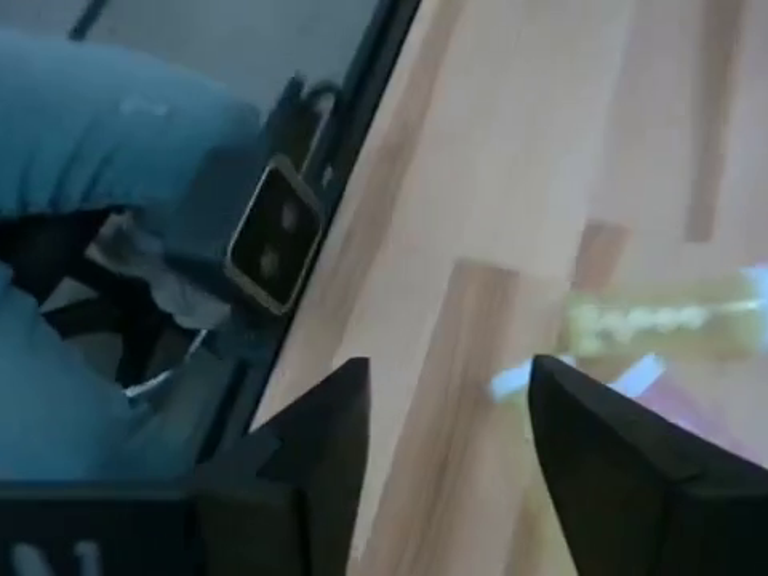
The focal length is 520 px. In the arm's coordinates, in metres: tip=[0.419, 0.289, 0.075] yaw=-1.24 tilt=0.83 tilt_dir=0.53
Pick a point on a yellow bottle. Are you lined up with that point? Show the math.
Yellow bottle: pixel (679, 322)
Spot straight below the gripper: (483, 440)
Gap right in the picture ≈ 0.069 m
Gap up in the picture ≈ 0.037 m
Picture right, in the arm's axes = (cos(yaw), sin(yaw)) = (cos(-1.24), sin(-1.24)) = (0.325, -0.946)
Picture up, in the arm's axes = (-sin(yaw), cos(yaw)) = (0.946, 0.325)
Move = gap right × picture right + gap up × picture up = 0.069 × (0.325, -0.946) + 0.037 × (0.946, 0.325) = (0.057, -0.053) m
New position = tip + move = (0.419, 0.289) + (0.057, -0.053) = (0.476, 0.236) m
Distance to move = √(0.057² + (-0.053)²) = 0.078 m
Lined up (within 0.02 m)? 0.078 ≥ 0.02, so no
